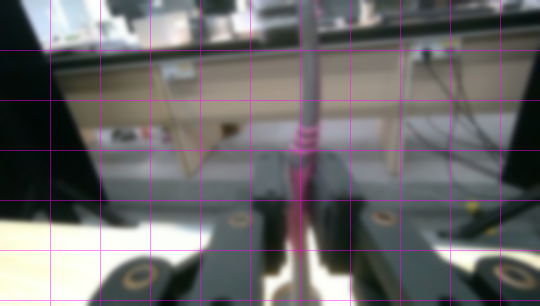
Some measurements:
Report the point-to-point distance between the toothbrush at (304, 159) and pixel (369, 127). 2.10 m.
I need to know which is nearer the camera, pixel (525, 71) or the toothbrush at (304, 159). The toothbrush at (304, 159).
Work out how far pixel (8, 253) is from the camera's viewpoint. 0.40 m.
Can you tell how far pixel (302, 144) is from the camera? 0.09 m.
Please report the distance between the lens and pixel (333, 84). 1.39 m.
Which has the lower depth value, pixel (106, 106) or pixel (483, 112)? Pixel (483, 112).
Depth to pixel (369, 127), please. 2.07 m.
